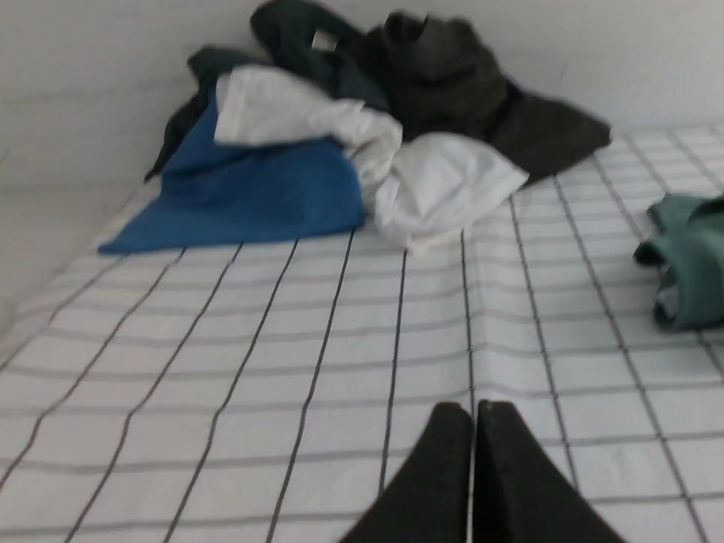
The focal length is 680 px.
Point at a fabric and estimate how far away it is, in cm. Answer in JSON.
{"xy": [428, 59], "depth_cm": 63.8}
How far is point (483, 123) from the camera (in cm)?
66.6
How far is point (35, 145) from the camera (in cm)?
77.5
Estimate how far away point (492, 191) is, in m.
0.603
